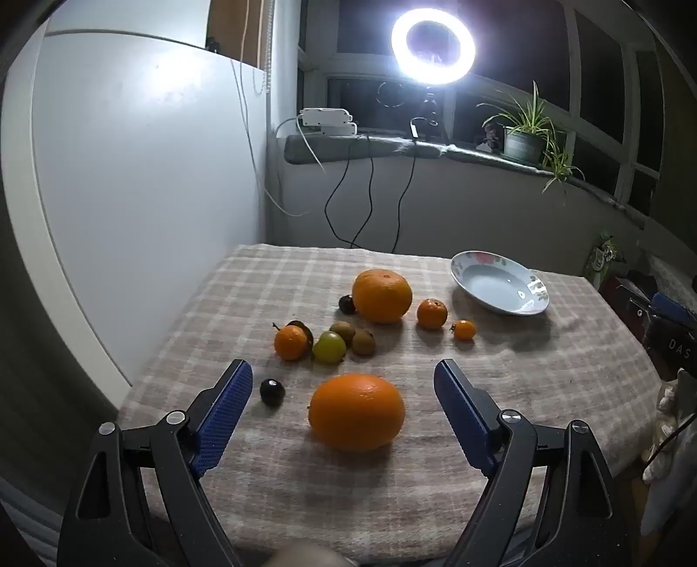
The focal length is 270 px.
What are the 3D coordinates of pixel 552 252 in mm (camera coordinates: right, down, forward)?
(737, -133, 730)

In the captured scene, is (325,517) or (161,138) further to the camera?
(161,138)

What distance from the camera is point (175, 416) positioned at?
6.7cm

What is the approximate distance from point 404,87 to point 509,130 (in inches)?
30.32

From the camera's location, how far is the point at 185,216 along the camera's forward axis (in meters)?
0.345

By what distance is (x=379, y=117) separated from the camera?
1229mm

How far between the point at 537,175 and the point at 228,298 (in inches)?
34.02

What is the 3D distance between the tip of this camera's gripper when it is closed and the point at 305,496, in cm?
13.2

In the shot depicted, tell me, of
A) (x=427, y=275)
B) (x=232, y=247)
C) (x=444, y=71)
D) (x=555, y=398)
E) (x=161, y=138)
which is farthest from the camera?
(x=444, y=71)

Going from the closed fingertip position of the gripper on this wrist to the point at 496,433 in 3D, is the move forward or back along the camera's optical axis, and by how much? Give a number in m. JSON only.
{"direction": "back", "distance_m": 0.067}

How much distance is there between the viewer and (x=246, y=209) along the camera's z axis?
570 millimetres

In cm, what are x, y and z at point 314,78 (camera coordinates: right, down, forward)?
(-14.7, -107.1, 104.1)

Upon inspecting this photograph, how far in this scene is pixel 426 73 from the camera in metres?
0.574

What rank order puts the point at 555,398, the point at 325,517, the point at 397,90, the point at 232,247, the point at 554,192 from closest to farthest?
the point at 325,517 < the point at 555,398 < the point at 232,247 < the point at 554,192 < the point at 397,90

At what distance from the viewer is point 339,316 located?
1.131 ft

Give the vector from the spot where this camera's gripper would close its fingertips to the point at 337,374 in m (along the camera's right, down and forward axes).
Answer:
(-0.006, 0.052, 0.136)

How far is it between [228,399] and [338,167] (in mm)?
664

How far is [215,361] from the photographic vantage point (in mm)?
270

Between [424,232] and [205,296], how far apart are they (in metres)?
0.608

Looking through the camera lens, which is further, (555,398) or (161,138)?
(161,138)

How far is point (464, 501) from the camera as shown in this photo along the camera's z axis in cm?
15.1

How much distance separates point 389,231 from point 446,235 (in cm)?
17.3

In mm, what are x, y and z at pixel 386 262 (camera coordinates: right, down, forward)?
(74, -47, 461)

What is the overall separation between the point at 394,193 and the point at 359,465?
2.118 feet

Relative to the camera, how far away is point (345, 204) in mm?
696

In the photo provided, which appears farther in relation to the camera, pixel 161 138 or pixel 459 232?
pixel 459 232

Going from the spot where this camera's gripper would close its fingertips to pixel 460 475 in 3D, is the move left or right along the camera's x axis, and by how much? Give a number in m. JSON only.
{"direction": "right", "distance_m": 0.099}
